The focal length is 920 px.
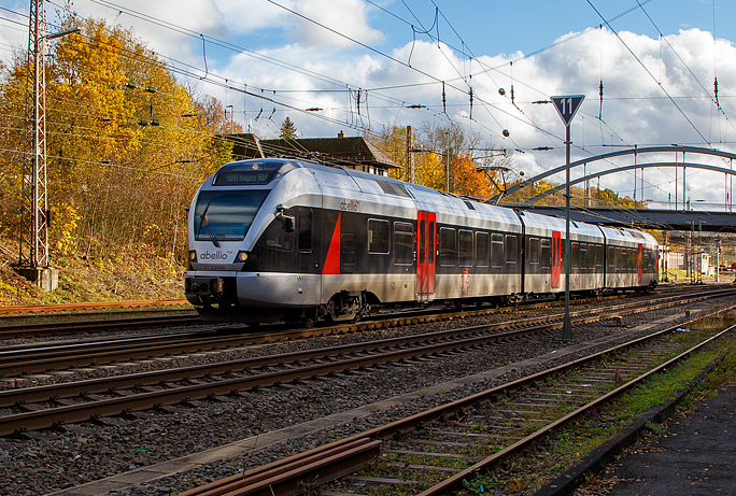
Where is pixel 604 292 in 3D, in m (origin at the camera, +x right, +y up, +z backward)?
(11.35, -2.11, -44.42)

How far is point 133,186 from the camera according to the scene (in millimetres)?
36569

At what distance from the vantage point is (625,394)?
39.9ft

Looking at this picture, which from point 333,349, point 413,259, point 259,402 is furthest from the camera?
point 413,259

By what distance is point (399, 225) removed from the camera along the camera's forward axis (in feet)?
73.8

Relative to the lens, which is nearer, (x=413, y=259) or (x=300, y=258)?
(x=300, y=258)

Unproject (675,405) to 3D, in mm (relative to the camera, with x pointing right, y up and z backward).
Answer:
(3741, -1910, -11314)

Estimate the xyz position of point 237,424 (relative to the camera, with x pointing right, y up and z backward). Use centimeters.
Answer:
(-137, -184, -963)

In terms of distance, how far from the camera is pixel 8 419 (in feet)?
28.1

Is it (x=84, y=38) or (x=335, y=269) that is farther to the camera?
(x=84, y=38)

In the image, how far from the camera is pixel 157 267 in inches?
1492

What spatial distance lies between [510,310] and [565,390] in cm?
1860

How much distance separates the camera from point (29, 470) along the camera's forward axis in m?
7.40

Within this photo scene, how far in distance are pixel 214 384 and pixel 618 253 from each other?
36596 millimetres

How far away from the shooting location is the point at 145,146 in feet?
130

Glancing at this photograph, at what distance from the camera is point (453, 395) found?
1174 centimetres

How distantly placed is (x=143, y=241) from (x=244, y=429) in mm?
29925

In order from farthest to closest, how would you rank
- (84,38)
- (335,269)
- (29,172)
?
1. (84,38)
2. (29,172)
3. (335,269)

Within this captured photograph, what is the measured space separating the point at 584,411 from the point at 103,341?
9474 mm

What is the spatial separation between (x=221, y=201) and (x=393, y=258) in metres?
5.56

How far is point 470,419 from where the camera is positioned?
33.3 feet

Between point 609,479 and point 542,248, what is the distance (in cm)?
2750

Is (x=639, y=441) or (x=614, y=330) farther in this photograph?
(x=614, y=330)
